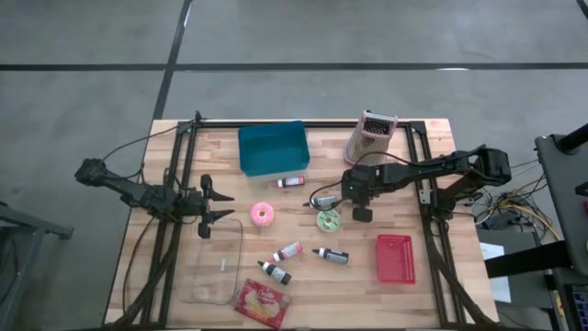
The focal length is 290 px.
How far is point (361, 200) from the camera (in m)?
0.958
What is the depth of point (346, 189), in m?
0.929
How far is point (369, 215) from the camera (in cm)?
93.8
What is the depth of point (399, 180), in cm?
77.1
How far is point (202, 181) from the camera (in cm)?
88.0
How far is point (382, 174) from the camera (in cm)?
80.6
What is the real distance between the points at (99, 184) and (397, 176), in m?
0.904
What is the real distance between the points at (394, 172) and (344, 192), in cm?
19.2
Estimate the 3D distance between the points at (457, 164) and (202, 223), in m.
0.679
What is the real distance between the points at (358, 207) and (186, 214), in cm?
53.0
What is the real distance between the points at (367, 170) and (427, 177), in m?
0.258
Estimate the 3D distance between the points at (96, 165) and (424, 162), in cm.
92.8
